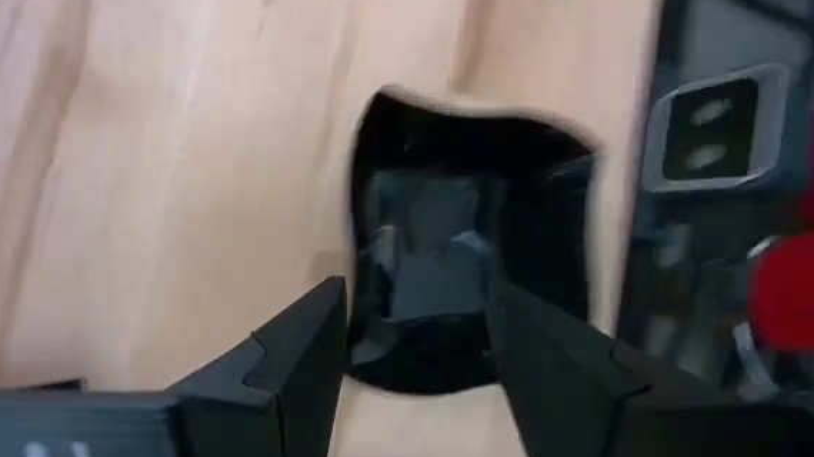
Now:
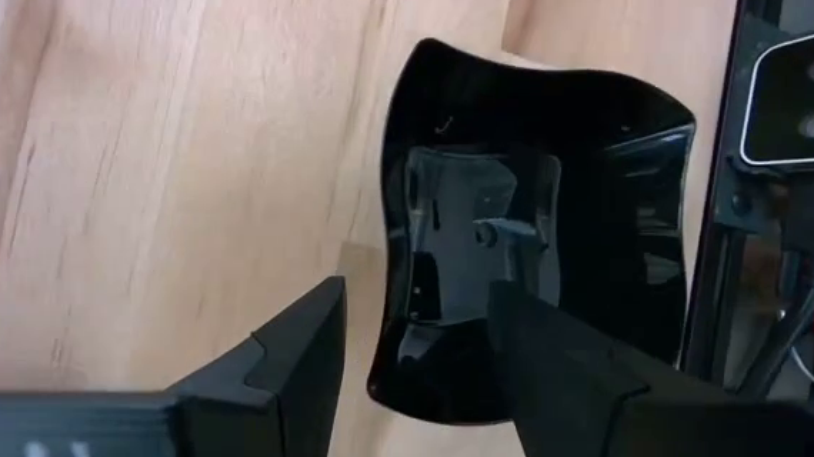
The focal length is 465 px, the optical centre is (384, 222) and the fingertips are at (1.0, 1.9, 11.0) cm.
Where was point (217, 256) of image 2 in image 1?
[211, 260]
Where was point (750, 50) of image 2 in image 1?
[660, 91]
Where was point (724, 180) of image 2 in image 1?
[644, 199]
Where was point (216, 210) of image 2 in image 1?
[210, 222]
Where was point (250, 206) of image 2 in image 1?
[238, 218]
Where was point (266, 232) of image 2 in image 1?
[251, 239]
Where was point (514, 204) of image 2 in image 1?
[467, 218]
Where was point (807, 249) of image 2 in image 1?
[703, 257]
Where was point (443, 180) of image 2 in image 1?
[402, 198]
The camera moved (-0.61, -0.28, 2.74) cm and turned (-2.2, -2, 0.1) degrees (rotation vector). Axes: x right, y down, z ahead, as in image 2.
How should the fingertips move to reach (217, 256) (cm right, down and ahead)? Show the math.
Match in image 1: (211, 260)
Lens distortion: small
Without the rotation = (211, 260) rotated by (2.2, 2, -0.1) degrees = (230, 242)
Shift in y = 242 − 256 = -14 px
Pixels from centre = 242 − 222 = 20 px
Depth = (focal length × move down − pixels from centre × move ahead) ÷ shift = (465 × (-0.28) − 20 × 2.74) ÷ (-14) = (-130.2 − 54.8) ÷ (-14) = -185 ÷ (-14) = 13.2 cm
Right of the camera = (x − centre x) × depth ÷ focal length = (217 − 384) × 13.2 ÷ 465 = -4.7 cm
Down from the camera = (y − centre y) × depth ÷ focal length = (256 − 222) × 13.2 ÷ 465 = 1.0 cm
From the fingertips = (right, down, depth) − fingertips = (-4.7, 1.0, 13.2) − (1.0, 1.9, 11.0) = (-5.7, -0.9, 2.2) cm
Would the fingertips close on that exact spot? no
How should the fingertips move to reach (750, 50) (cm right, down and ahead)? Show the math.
Match in image 1: (660, 91)
Lens distortion: small
Without the rotation = (660, 91) rotated by (2.2, 2, -0.1) degrees = (686, 68)
Shift in x = 686 − 750 = -64 px
Pixels from centre = 686 − 384 = 302 px
Depth = (focal length × move right − pixels from centre × move ahead) ÷ shift = (465 × (-0.61) − 302 × 2.74) ÷ (-64) = (-283.65 − 827.48) ÷ (-64) = -1111.13 ÷ (-64) = 17.4 cm
Right of the camera ≈ 13.9 cm
Down from the camera ≈ -6.5 cm
From the fingertips = (right, down, depth) − fingertips = (13.9, -6.5, 17.4) − (1.0, 1.9, 11.0) = (12.9, -8.4, 6.4) cm
Would the fingertips close on that exact spot? no
